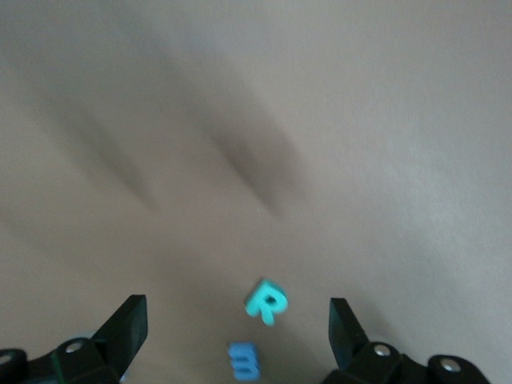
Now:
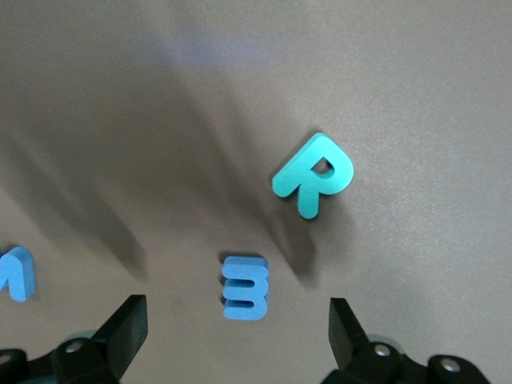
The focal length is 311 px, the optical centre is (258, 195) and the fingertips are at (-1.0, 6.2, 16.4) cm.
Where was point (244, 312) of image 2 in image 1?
[246, 375]
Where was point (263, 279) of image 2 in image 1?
[253, 357]
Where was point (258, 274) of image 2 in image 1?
[249, 354]
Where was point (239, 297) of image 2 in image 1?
[241, 367]
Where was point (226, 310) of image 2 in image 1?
[235, 375]
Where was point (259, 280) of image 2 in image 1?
[250, 357]
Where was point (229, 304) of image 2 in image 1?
[236, 371]
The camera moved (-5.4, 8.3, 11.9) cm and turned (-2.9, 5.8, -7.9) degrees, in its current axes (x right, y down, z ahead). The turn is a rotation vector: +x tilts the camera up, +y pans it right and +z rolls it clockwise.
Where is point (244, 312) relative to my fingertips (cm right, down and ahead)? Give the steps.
Match in image 1: (246, 375)
Lens distortion: small
Without the rotation = (246, 375) rotated by (2.9, -5.8, 7.9) degrees = (192, 351)
Shift in x = 192 - 244 = -52 px
Pixels from centre = 192 - 258 = -66 px
Depth = (focal length * move right - pixels from centre * move ahead) / shift = (311 * (-5.4) - (-66) * 11.9) / (-52) = (-1679.4 - (-785.4)) / (-52) = -894 / (-52) = 17.2 cm
Right of the camera = (x - centre x) * depth / focal length = (244 - 258) * 17.2 / 311 = -0.8 cm
Down from the camera = (y - centre y) * depth / focal length = (312 - 195) * 17.2 / 311 = 6.5 cm
From the fingertips = (right, down, depth) - fingertips = (-0.8, 6.5, 17.2) - (-1.0, 6.2, 16.4) = (0.2, 0.3, 0.8) cm
Would the fingertips close on that exact spot? maybe
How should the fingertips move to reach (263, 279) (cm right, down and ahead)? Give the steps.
Match in image 1: (253, 357)
Lens distortion: small
Without the rotation = (253, 357) rotated by (2.9, -5.8, 7.9) degrees = (201, 335)
Shift in x = 201 - 263 = -62 px
Pixels from centre = 201 - 258 = -57 px
Depth = (focal length * move right - pixels from centre * move ahead) / shift = (311 * (-5.4) - (-57) * 11.9) / (-62) = (-1679.4 - (-678.3)) / (-62) = -1001.1 / (-62) = 16.1 cm
Right of the camera = (x - centre x) * depth / focal length = (263 - 258) * 16.1 / 311 = 0.3 cm
Down from the camera = (y - centre y) * depth / focal length = (279 - 195) * 16.1 / 311 = 4.3 cm
From the fingertips = (right, down, depth) - fingertips = (0.3, 4.3, 16.1) - (-1.0, 6.2, 16.4) = (1.3, -1.9, -0.3) cm
Would the fingertips close on that exact spot? no
